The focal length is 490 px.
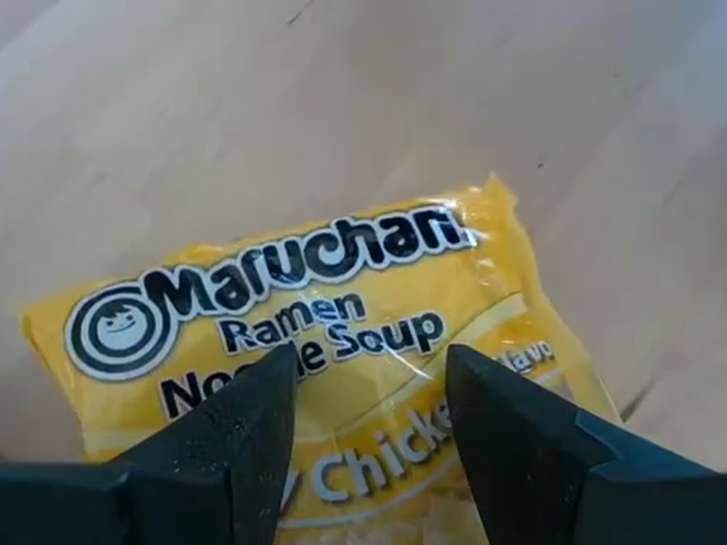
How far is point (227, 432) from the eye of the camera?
2.55 inches

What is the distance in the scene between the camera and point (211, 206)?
5.99 inches

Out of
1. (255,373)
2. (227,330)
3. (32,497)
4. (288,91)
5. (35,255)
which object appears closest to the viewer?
(32,497)

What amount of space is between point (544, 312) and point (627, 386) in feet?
0.159

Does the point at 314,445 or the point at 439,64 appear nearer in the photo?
the point at 314,445

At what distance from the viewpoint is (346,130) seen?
16.3 cm

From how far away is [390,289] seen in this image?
0.115 meters

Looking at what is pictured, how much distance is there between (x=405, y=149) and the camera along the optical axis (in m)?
0.163

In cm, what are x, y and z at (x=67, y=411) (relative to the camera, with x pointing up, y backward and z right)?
(-4.0, -13.3, -8.5)

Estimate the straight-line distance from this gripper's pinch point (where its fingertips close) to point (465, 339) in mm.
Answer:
23

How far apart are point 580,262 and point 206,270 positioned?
113 mm

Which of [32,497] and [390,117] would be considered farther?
[390,117]

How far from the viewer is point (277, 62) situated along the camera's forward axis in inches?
6.61

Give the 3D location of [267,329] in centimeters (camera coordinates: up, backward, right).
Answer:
(-1.3, -10.9, -2.2)

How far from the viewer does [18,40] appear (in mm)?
162

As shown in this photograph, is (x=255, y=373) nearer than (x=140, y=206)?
Yes

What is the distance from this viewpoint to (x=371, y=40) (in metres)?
0.173

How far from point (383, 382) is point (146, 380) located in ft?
0.169

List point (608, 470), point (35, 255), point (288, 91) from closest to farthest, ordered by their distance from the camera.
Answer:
point (608, 470), point (35, 255), point (288, 91)

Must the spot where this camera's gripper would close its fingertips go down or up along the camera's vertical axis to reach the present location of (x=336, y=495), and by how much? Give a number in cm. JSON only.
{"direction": "down", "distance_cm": 2.7}

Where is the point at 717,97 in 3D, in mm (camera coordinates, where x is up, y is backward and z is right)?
(60, -177, 120)

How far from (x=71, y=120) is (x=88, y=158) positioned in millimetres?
16

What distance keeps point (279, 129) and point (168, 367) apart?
0.090m

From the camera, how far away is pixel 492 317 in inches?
4.60

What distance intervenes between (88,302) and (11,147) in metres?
0.085

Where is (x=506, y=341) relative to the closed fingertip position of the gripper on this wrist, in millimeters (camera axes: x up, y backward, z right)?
(4, -6, 32)

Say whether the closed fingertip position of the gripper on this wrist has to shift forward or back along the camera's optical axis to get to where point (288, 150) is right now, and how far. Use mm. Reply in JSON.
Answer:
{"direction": "forward", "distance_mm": 50}
